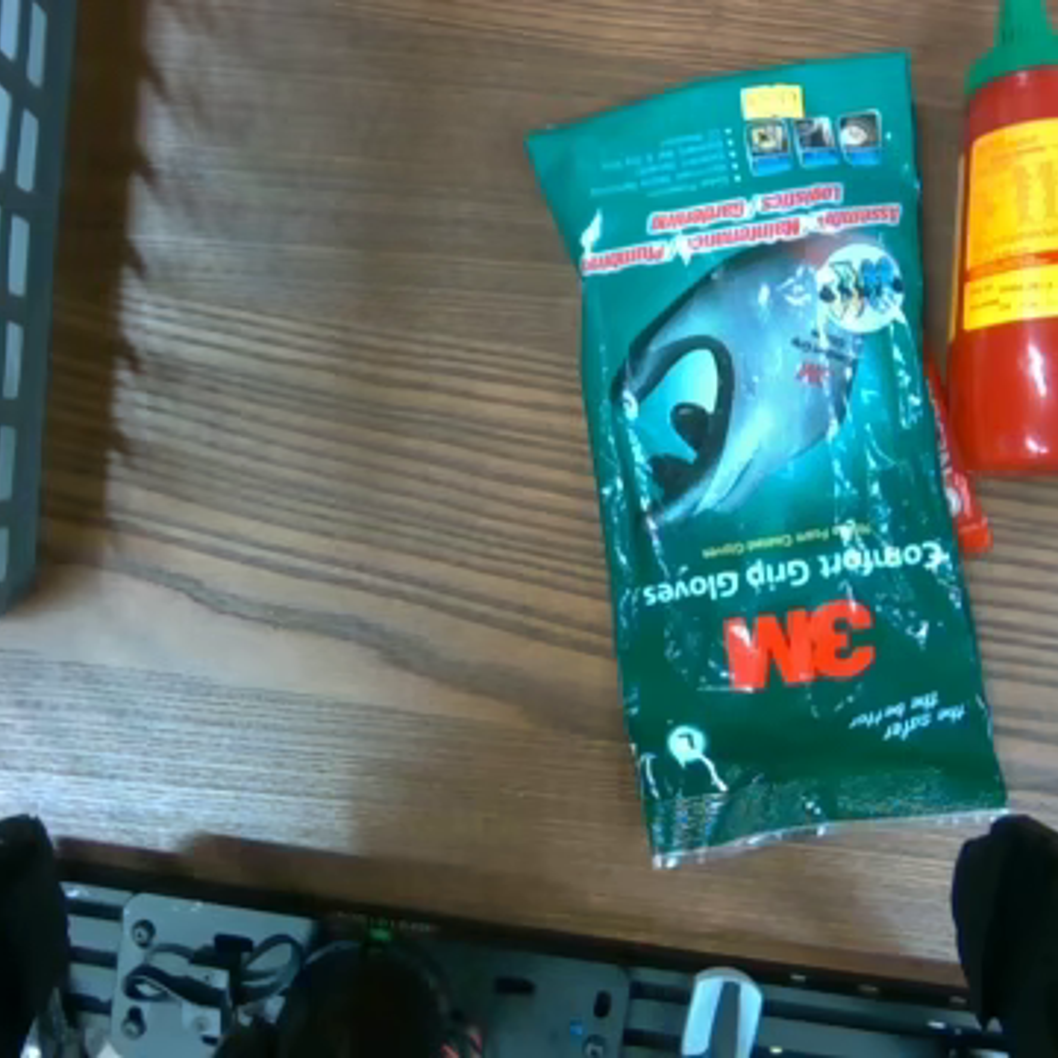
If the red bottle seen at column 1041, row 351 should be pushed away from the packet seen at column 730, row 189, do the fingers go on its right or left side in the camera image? Left
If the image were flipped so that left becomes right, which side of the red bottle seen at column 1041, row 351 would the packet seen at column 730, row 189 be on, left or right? Right
